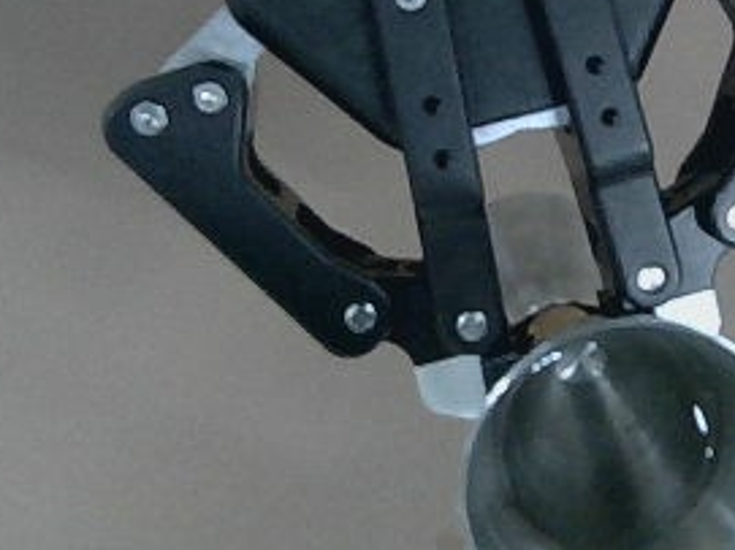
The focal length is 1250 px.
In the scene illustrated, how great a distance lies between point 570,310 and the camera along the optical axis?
22.1cm

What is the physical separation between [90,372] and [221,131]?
211mm

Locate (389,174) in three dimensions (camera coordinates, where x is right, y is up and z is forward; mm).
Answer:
(7, 32, 399)

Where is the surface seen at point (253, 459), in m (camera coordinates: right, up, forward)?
(-0.034, -0.055, 0.391)

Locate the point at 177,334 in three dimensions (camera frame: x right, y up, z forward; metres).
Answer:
(-0.057, -0.018, 0.394)

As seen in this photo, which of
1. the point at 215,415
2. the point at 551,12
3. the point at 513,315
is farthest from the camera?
the point at 215,415

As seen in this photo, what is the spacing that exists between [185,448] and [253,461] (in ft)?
0.067

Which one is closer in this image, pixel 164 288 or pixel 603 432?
pixel 603 432

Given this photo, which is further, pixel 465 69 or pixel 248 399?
pixel 248 399

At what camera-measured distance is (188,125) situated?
0.645ft

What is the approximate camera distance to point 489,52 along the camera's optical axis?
196 millimetres

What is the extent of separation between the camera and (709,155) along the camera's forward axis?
210 millimetres

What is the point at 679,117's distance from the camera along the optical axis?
1.318 ft

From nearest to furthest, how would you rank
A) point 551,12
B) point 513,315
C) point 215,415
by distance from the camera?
point 551,12 < point 513,315 < point 215,415

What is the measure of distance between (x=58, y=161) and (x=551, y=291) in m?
0.216

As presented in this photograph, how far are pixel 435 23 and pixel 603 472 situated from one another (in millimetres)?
75

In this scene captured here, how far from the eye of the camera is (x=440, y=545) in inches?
15.36

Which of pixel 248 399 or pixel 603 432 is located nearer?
pixel 603 432

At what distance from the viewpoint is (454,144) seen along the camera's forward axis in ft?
0.644

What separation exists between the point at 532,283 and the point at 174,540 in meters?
0.198

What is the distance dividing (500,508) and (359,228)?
21.9cm

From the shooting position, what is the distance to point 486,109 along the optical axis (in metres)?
0.199

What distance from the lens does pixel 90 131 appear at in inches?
15.70
